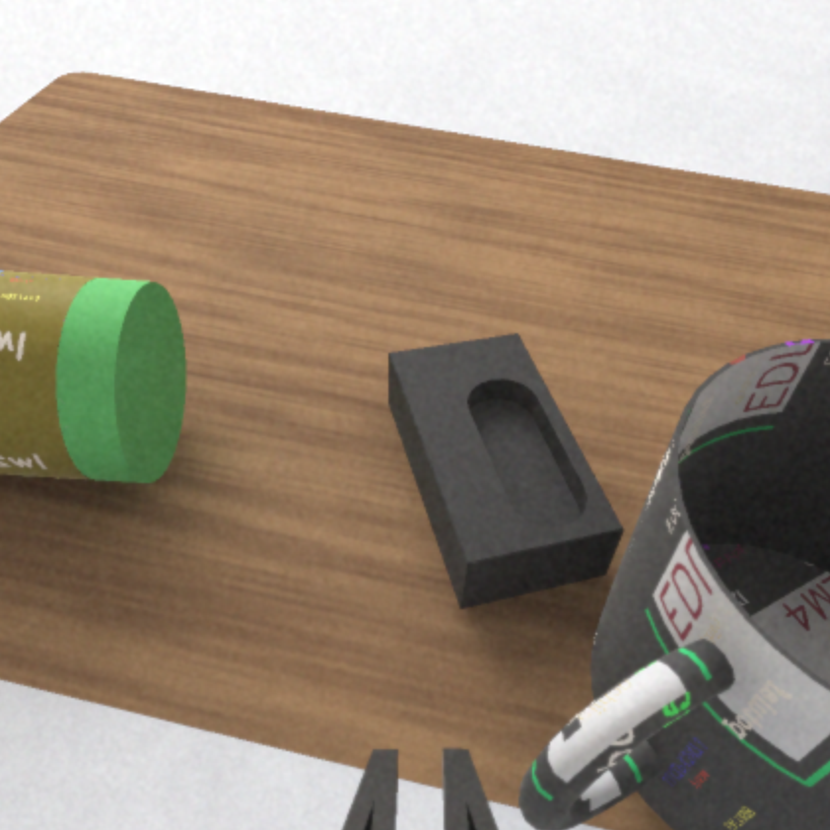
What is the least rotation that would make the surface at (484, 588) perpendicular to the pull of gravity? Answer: 90°
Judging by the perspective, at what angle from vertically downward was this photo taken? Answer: 44°
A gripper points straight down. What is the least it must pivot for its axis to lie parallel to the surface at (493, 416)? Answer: 90°
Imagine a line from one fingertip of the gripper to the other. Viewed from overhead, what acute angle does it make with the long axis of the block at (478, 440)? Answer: 74°
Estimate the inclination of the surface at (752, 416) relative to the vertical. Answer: 0°
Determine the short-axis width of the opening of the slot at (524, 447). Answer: 0.023 m
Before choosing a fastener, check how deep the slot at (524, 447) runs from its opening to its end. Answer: 0.009 m
